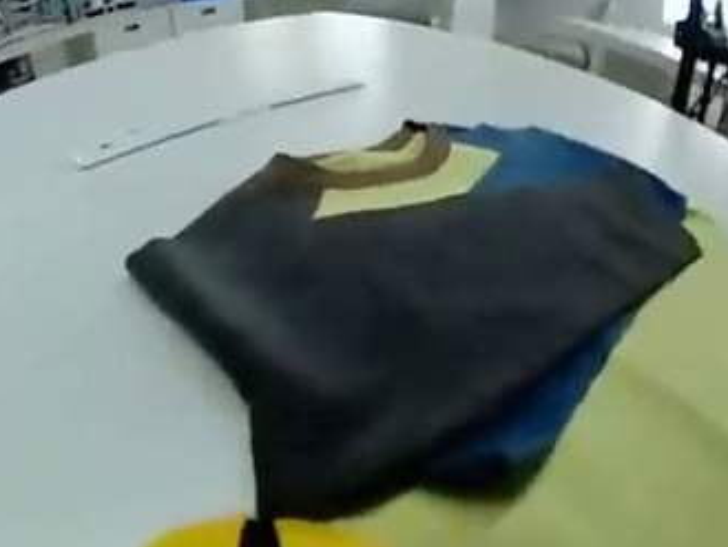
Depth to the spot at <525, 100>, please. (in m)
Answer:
0.481 m
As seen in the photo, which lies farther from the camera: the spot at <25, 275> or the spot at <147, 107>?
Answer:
the spot at <147, 107>
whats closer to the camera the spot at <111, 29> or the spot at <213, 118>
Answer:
the spot at <213, 118>
